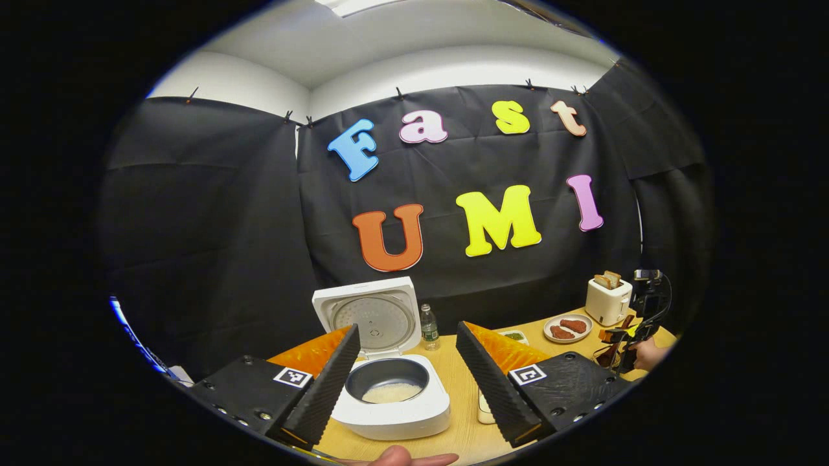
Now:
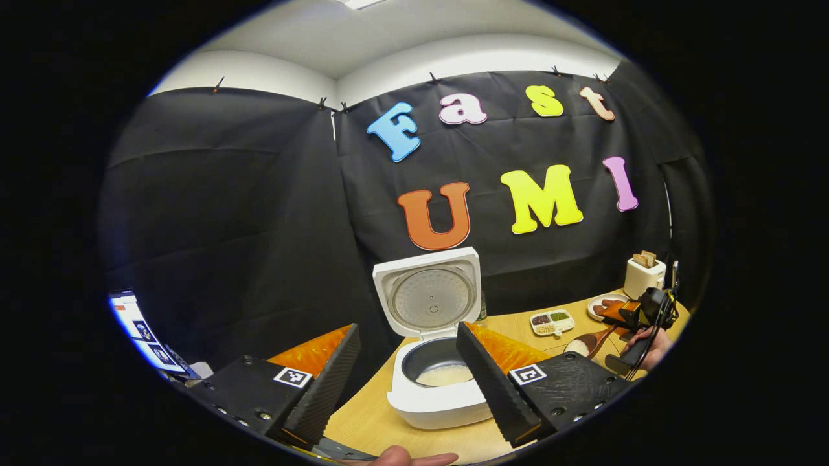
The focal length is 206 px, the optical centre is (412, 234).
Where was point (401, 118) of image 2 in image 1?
[362, 135]
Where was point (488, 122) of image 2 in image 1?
[447, 140]
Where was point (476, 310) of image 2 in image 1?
[416, 335]
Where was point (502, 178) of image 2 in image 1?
[458, 200]
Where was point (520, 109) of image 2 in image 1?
[483, 126]
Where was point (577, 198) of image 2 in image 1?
[536, 219]
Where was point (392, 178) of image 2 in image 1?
[349, 198]
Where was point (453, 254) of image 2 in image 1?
[389, 283]
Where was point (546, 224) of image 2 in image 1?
[502, 246]
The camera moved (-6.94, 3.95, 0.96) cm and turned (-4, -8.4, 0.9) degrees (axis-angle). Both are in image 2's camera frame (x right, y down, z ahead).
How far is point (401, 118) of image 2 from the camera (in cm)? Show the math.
Same point in image 1: (362, 135)
Lens distortion: too large to triangulate
Estimated depth ≈ 86.6 cm
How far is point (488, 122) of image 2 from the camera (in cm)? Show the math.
Same point in image 1: (447, 140)
Lens distortion: too large to triangulate
Estimated depth ≈ 76.0 cm
